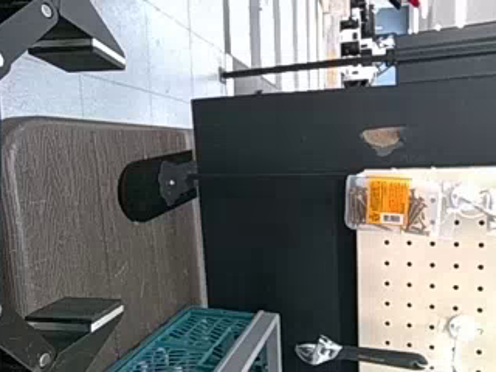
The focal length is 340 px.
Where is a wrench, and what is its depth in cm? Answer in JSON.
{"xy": [365, 355], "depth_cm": 38.7}
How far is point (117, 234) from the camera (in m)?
0.397
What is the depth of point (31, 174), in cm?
29.6
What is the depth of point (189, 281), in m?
0.549
